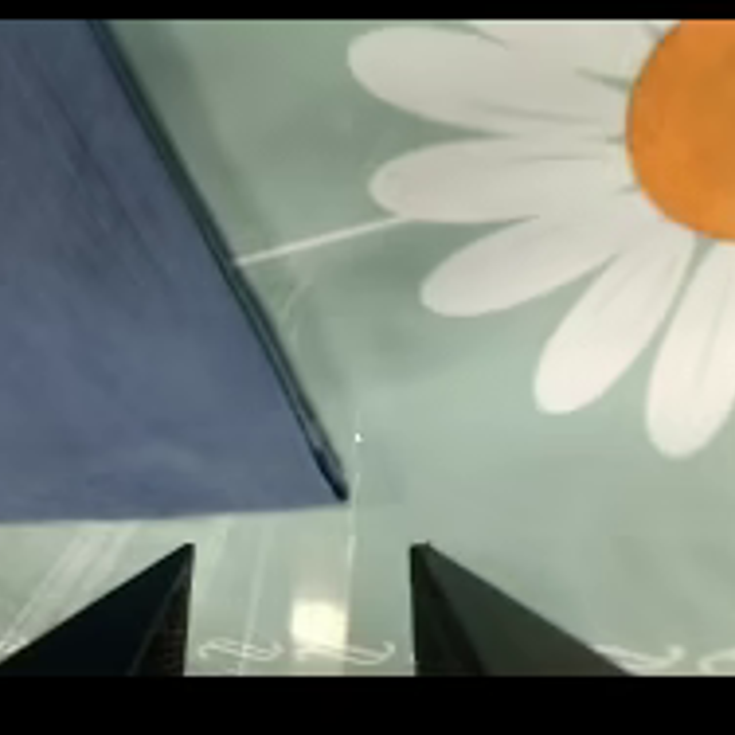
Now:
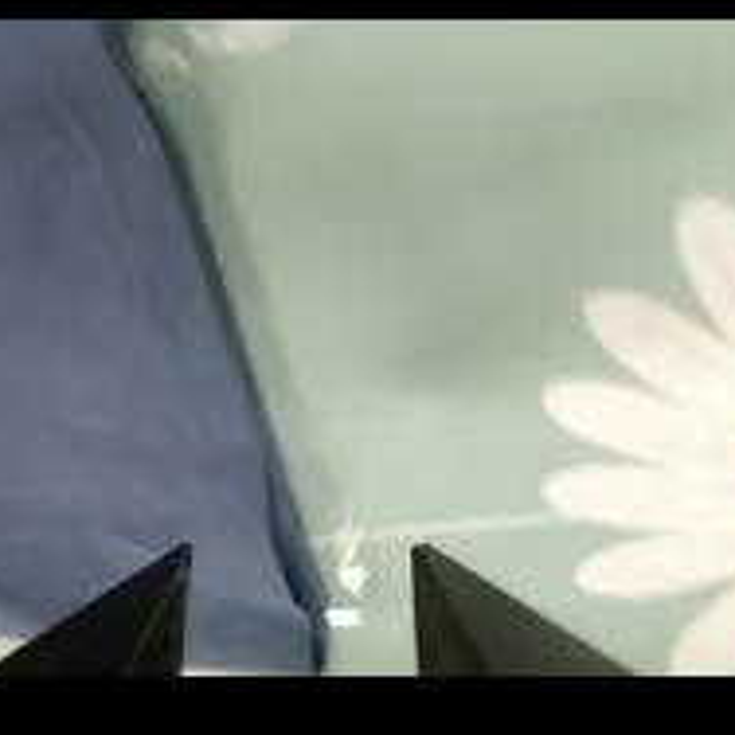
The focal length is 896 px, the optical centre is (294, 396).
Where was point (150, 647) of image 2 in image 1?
on the gripper
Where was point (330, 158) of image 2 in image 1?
out of view
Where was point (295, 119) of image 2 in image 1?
out of view
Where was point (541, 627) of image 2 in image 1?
on the gripper
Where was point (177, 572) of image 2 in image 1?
on the gripper
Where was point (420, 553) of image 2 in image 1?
on the gripper
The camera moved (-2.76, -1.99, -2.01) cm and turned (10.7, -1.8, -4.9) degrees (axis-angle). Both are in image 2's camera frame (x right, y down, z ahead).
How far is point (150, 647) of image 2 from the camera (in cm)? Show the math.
Match in image 1: it moves with the camera, so can't triangulate
Depth ≈ 15.7 cm
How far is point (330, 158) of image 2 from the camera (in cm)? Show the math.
Match in image 1: out of view, so can't triangulate
Depth ≈ 17.8 cm
